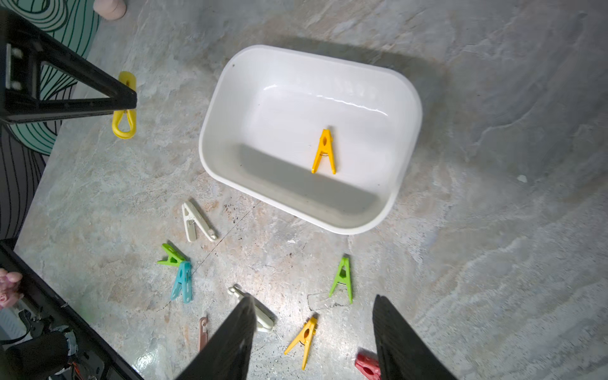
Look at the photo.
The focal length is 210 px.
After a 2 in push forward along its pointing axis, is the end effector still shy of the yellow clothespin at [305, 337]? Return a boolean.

true

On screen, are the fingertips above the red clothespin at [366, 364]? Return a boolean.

true

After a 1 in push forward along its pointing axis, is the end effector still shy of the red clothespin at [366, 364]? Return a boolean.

true

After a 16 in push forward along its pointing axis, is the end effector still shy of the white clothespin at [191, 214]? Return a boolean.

false

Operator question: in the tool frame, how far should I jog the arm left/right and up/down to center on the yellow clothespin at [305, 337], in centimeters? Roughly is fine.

1 cm left, 19 cm down

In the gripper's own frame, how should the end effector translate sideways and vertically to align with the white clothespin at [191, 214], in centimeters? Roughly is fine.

18 cm left, 9 cm down

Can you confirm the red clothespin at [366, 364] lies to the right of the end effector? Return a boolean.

true

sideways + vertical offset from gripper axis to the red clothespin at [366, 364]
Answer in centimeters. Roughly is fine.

6 cm right, 19 cm down

